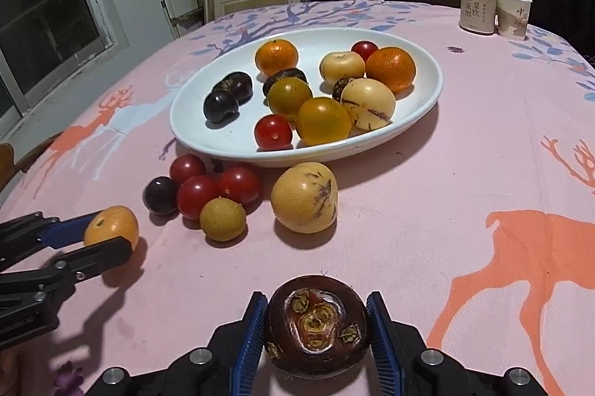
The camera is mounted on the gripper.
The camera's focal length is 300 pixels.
Suppose a depth sensor read the dark fruit seen at (317, 319) as exactly as far away as the paper cup, and the reading for the paper cup was accurate. Was the reading for the dark fruit seen at (317, 319) too low or too high? Too high.
If x increases rightward in the image, is the image x of the paper cup minus the image x of the dark fruit seen at (317, 319) negative or positive? Positive.
Hit the paper cup from its right side, as seen in the image: would it move toward the picture's middle? Yes.
To stretch a string straight from the camera to one object, which needs the longer string, the dark fruit seen at (317, 319) or the paper cup? The paper cup.
